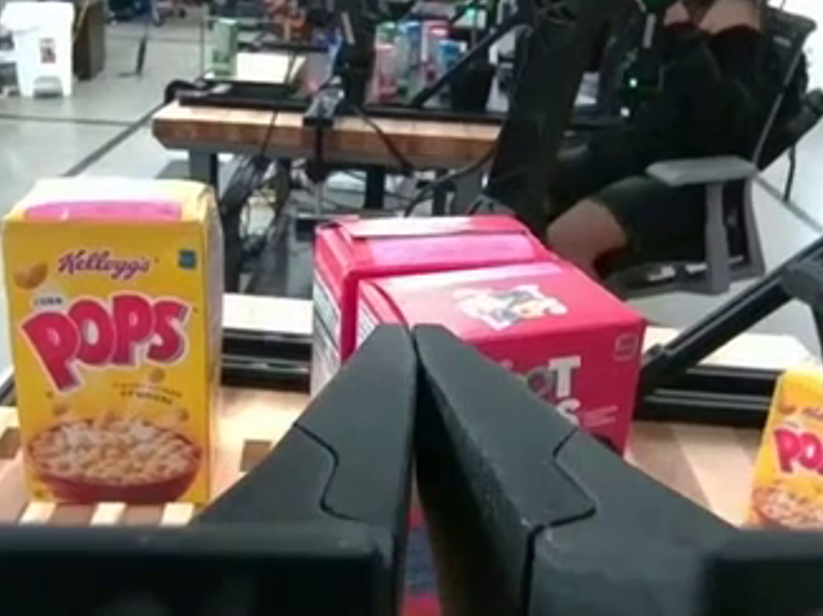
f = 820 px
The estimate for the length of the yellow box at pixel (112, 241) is 127 millimeters.
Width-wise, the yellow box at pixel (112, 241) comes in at 76 millimeters.
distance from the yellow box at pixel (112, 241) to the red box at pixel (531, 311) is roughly 149 millimeters
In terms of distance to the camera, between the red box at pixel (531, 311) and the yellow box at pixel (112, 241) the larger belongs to the yellow box.
